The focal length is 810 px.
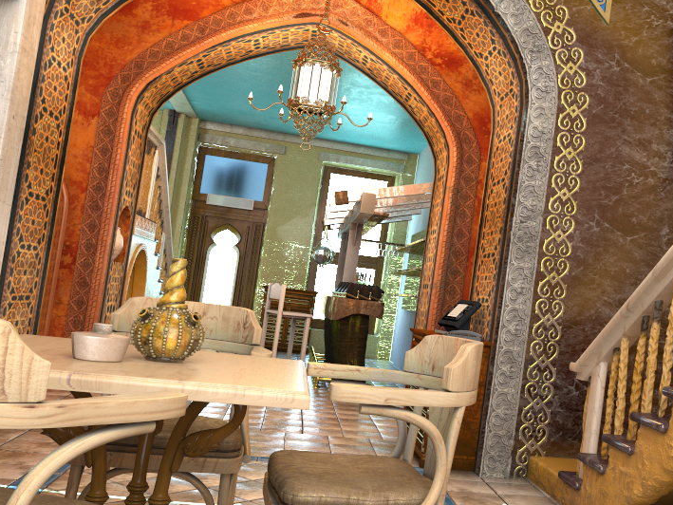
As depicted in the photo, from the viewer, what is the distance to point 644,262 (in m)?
6.40

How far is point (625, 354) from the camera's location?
16.0ft

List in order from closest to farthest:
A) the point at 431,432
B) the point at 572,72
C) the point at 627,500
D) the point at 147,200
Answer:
the point at 431,432
the point at 627,500
the point at 572,72
the point at 147,200

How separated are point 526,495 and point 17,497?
459 centimetres

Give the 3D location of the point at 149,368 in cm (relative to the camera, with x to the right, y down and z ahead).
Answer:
(-53, 34, 253)

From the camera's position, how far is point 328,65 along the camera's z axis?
8553 millimetres

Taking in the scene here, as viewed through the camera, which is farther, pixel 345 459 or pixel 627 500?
pixel 627 500

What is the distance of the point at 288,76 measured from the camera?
12.6 meters

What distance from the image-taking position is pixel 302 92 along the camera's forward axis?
28.0ft

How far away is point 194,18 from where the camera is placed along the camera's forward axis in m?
9.52

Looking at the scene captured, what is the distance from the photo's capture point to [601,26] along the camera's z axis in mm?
6466

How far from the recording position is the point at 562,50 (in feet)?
21.1

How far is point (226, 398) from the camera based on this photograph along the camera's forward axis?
2.29 metres

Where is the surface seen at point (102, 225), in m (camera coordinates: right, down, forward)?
(-2.43, -0.28, 9.30)

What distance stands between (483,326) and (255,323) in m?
3.27

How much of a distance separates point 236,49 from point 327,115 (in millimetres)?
1981

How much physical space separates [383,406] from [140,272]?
9.58m

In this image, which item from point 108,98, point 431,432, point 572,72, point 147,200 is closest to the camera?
point 431,432

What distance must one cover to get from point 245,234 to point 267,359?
1434 centimetres

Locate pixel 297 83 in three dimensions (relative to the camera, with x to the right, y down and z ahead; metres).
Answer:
(-0.40, -1.72, 8.49)

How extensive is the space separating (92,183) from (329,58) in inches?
113

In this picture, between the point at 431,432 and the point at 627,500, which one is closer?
the point at 431,432

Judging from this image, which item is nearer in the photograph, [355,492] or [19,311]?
[355,492]
